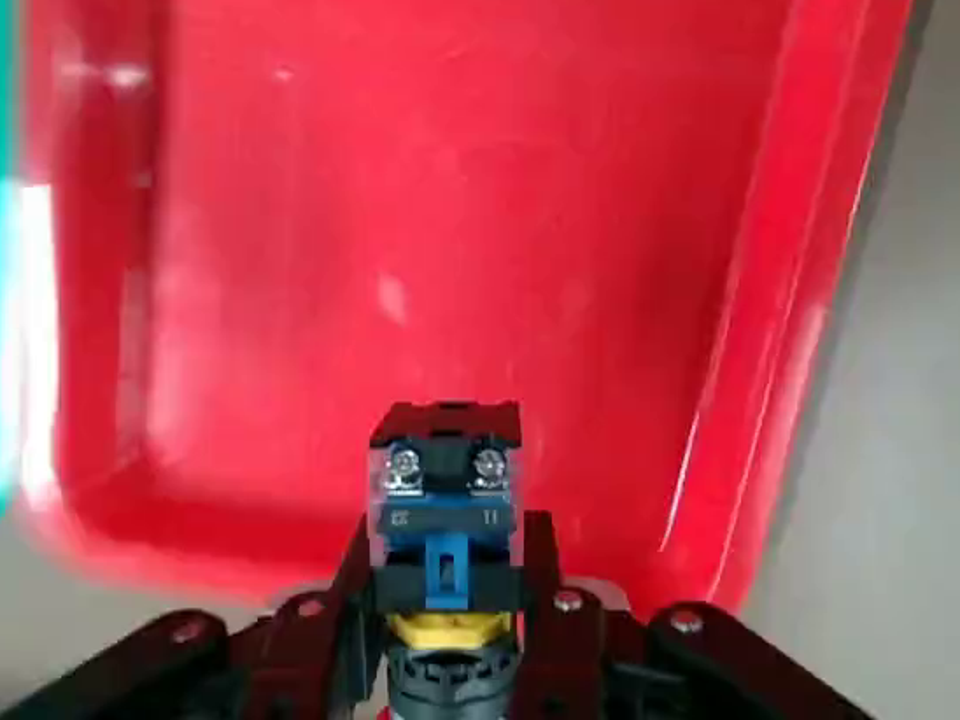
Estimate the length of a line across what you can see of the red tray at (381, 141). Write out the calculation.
Actual size ≈ 26.7 cm
Edge pixels: (25, 245), (843, 245)
Apparent size = 843 − 25 = 818 px
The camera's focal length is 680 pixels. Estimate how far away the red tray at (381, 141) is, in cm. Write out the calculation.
Distance from the camera = focal length × actual size ÷ apparent size = 680 × 26.7 ÷ 818 = 22.2 cm
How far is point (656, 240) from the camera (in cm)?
24.8
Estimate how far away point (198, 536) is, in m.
0.249
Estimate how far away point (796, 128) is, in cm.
22.8
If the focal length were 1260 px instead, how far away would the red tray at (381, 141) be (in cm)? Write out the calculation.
Distance from the camera = focal length × actual size ÷ apparent size = 1260 × 26.7 ÷ 818 = 41.1 cm
